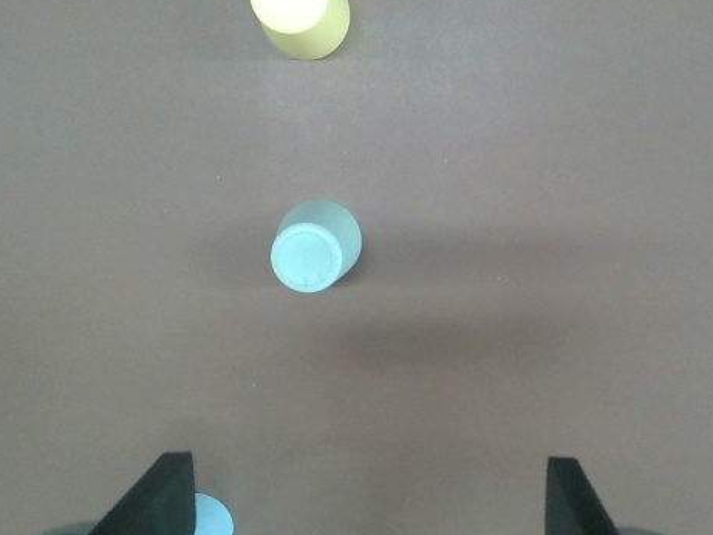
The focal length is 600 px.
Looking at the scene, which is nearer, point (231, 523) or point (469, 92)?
point (469, 92)

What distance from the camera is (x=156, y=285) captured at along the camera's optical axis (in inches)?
22.85

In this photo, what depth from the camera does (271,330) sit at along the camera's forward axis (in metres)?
0.581

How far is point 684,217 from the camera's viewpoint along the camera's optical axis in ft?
1.714

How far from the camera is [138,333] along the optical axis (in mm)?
592

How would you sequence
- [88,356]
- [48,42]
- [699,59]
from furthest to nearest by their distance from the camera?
1. [88,356]
2. [48,42]
3. [699,59]

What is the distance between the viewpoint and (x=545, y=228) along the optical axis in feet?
1.759

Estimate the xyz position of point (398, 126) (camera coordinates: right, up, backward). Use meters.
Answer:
(0.038, 0.126, -0.528)

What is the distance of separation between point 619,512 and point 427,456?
0.208 metres

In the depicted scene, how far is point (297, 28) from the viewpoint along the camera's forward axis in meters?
0.441

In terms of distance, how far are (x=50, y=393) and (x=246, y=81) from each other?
360 millimetres

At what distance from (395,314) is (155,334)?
0.229 meters

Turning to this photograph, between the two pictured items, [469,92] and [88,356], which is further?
[88,356]

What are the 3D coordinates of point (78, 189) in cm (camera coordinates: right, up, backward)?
(-25.1, 7.1, -56.6)

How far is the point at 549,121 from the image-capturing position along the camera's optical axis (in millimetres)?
515

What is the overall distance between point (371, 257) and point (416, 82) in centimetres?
16.2

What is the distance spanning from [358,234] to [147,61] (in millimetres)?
237

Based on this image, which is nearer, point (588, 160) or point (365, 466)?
point (588, 160)

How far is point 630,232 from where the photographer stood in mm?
530

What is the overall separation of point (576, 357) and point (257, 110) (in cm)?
37.5

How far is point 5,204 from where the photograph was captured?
57.5 cm

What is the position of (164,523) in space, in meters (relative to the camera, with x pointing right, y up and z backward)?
(-0.042, -0.057, -0.139)

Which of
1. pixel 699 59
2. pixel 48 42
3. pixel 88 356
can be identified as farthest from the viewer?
pixel 88 356
